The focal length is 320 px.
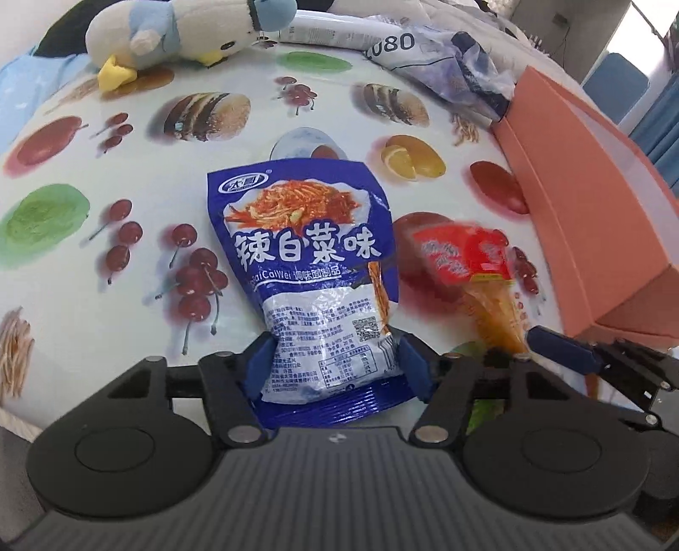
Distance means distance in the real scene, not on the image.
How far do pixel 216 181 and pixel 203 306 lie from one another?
0.076 meters

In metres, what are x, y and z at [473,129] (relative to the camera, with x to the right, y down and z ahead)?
(0.181, -0.186, 0.374)

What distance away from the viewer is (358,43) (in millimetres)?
403

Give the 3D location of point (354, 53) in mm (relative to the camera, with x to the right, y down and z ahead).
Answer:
(24, -339, 420)

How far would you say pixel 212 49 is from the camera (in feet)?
0.958

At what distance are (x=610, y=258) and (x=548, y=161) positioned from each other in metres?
0.141

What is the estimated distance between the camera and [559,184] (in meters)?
0.256

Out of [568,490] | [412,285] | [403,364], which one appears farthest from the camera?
[412,285]

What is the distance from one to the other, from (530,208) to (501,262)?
158 millimetres

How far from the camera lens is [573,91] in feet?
1.929

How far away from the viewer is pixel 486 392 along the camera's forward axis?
8.8cm

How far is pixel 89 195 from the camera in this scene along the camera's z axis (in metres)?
0.184

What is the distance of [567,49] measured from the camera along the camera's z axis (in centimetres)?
122.5

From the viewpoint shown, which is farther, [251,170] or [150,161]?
[150,161]

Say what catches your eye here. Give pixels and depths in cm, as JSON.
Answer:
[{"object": "plush bird", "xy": [169, 38], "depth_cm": 24.8}, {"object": "pink box", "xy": [594, 203], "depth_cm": 20.8}, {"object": "crumpled plastic bag", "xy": [458, 63], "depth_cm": 34.1}, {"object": "fruit-print tablecloth", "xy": [127, 178], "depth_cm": 20.2}, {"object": "blue snack packet", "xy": [306, 254], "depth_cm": 16.2}]

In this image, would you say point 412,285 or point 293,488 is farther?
point 412,285

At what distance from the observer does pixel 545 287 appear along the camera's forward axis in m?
0.247

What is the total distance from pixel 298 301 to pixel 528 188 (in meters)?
0.300
